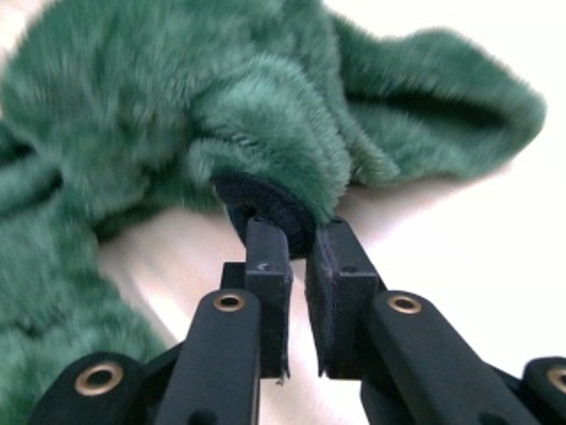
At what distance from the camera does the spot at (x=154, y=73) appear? Estimated at 9.2 cm.
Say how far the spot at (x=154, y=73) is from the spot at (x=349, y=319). Roughly 7.2 cm in a straight line.
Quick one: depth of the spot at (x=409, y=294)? 7.3 cm from the camera.
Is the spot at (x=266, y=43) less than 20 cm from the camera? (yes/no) yes
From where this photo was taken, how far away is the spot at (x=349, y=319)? Somewhere near 7.4 cm.
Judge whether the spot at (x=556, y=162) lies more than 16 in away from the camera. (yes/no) no
